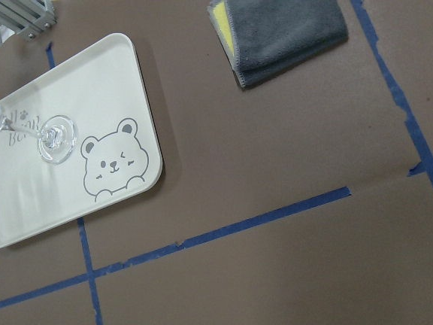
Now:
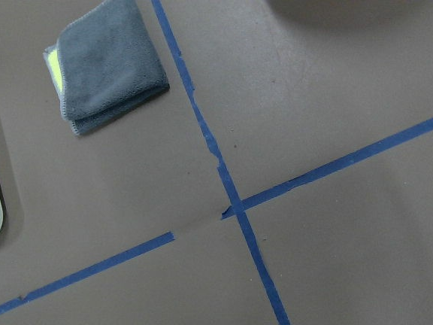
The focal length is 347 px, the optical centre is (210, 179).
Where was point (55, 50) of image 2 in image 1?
[221, 3]
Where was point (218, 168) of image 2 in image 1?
[406, 123]
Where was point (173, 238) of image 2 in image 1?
[349, 194]
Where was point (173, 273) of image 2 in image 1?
[348, 229]
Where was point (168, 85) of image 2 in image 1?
[347, 35]
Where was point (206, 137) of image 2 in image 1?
[392, 89]
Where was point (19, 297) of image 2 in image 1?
[176, 243]
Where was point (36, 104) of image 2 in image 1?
[197, 57]
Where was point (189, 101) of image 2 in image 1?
[371, 52]
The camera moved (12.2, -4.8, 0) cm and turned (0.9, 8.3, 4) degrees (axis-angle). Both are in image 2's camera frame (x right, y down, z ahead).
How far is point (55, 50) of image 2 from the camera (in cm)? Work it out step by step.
Match in image 1: (221, 3)
Lens distortion: small
Without the rotation = (221, 3) rotated by (-0.9, -8.3, -4) degrees = (159, 10)
Shift in x = 159 − 55 = 104 px
Pixels from centre = 159 − 210 = -51 px
Depth = (focal length × move right − pixels from centre × move ahead) / shift = (347 × 12.2 − (-51) × 0) / 104 = (4233.4 − 0) / 104 = 4233.4 / 104 = 40.7 cm
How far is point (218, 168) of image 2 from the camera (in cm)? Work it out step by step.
Match in image 1: (406, 123)
Lens distortion: small
Without the rotation = (406, 123) rotated by (-0.9, -8.3, -4) degrees = (340, 121)
Shift in x = 340 − 218 = 122 px
Pixels from centre = 340 − 210 = 130 px
Depth = (focal length × move right − pixels from centre × move ahead) / shift = (347 × 12.2 − 130 × 0) / 122 = (4233.4 − 0) / 122 = 4233.4 / 122 = 34.7 cm
